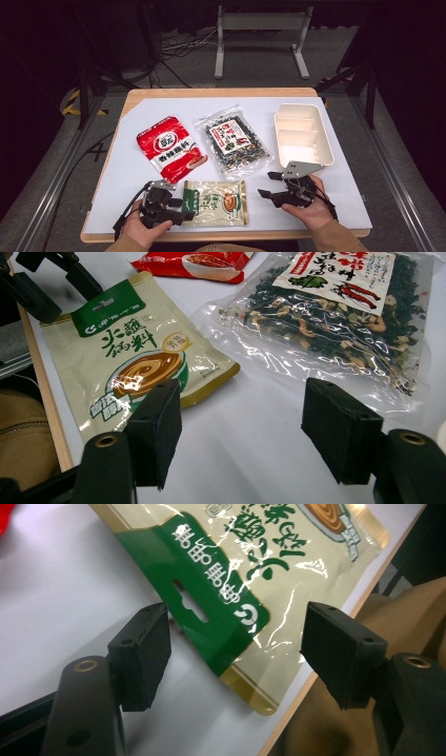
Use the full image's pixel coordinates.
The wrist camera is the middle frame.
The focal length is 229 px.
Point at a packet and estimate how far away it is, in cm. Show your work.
Position in the image: (131, 357)
Opposite edges: (60, 379), (194, 328)
Span in pixels = √((194 - 60)² + (379 - 328)²) = 143 px
Actual span ≈ 13.1 cm
Depth = focal length × actual span / span in pixels = 229 × 13.1 / 143 = 21.0 cm
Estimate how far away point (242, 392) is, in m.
0.186
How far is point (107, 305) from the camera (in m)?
0.247
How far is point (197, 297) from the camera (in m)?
0.261
